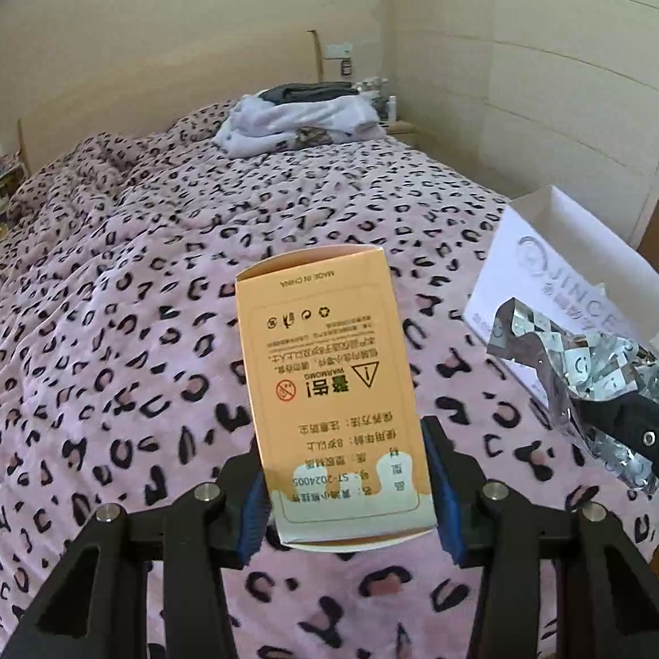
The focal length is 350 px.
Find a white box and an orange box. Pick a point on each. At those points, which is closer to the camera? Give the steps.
White box: at (553, 257), depth: about 26.0 cm
Orange box: at (338, 427), depth: about 8.6 cm
Compare the depths: 8.6 < 26.0
Closer to the camera: orange box
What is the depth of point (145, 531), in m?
0.062
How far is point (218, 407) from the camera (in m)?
0.333
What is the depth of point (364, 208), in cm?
62.6
